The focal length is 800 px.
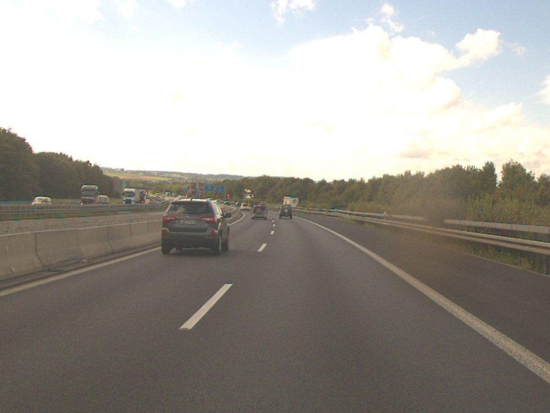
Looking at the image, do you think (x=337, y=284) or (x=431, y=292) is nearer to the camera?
(x=431, y=292)

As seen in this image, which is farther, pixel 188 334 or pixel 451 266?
pixel 451 266

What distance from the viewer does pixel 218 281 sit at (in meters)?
16.7

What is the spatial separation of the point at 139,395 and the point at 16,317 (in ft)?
17.3

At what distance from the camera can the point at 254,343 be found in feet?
30.0

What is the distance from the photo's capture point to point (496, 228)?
28347 mm

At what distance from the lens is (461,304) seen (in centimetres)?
1287

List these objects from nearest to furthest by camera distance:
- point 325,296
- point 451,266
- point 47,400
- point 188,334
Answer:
1. point 47,400
2. point 188,334
3. point 325,296
4. point 451,266

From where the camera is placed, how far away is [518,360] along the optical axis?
801 centimetres

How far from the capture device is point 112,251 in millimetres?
25548

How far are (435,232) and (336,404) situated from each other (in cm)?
3252

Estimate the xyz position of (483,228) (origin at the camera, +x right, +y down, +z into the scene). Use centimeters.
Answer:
(805, 82, 3025)

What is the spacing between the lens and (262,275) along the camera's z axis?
18.3m

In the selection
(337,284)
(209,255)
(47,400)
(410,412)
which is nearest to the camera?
(410,412)

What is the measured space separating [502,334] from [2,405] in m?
6.03

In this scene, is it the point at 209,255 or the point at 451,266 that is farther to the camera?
the point at 209,255

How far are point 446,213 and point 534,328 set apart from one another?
27.6 metres

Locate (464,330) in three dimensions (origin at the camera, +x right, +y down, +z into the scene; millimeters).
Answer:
(2414, 1514, 10018)

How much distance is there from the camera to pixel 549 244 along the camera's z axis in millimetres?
20894

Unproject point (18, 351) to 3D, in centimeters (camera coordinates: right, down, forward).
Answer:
(-268, 145, 858)

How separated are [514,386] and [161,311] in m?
6.41

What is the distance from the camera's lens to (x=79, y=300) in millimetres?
13239

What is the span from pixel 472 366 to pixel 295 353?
1942 mm
